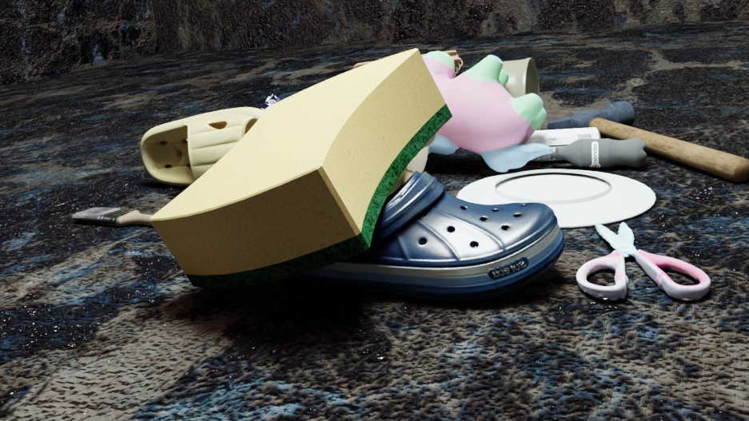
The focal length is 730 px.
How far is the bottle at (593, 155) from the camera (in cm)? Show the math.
Endpoints: (539, 159), (645, 159)
True size: about 13.2 cm
Apparent size = 645 - 539 = 106 px
Distance from the camera = focal length * true size / apparent size = 730 * 13.2 / 106 = 90.9 cm
